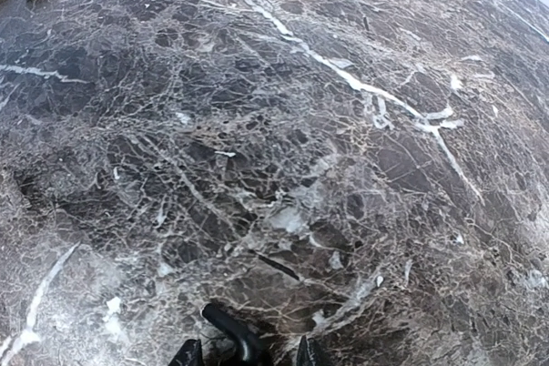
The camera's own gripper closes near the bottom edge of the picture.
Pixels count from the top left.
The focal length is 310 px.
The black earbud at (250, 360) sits 6mm from the gripper's fingertips.
